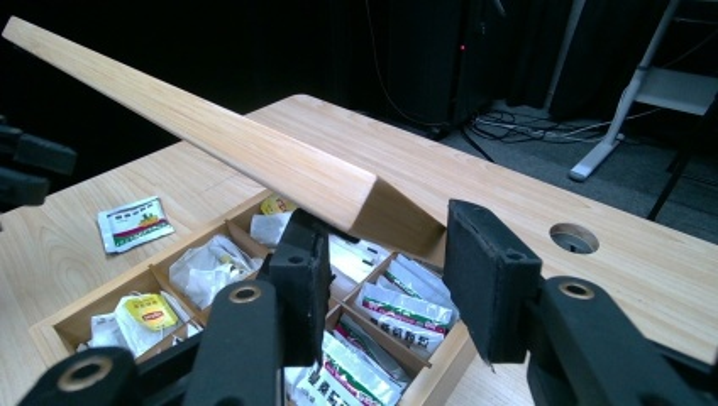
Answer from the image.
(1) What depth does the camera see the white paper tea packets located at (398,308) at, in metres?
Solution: 0.248 m
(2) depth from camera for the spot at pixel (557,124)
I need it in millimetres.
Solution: 2082 mm
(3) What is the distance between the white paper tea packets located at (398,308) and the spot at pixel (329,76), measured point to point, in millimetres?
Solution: 1557 mm
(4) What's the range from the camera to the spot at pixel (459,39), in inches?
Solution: 64.5 in
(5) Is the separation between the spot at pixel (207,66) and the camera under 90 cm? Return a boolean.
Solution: false
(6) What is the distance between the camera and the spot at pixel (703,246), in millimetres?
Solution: 392 mm
